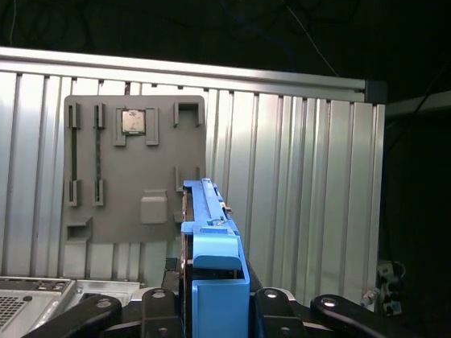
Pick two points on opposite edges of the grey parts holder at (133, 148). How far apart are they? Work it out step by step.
Real size ≈ 21.7 cm
Edges: (133, 241), (135, 96)
Size in pixels = √((135 - 133)² + (241 - 96)²) = 145 px
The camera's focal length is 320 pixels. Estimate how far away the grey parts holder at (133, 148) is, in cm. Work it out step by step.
Depth = focal length × real size / size in pixels = 320 × 21.7 / 145 = 47.9 cm
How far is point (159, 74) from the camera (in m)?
0.49
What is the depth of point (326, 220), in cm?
50.9
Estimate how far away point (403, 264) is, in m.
1.39
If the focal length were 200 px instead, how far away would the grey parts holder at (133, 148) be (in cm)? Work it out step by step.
Depth = focal length × real size / size in pixels = 200 × 21.7 / 145 = 29.9 cm
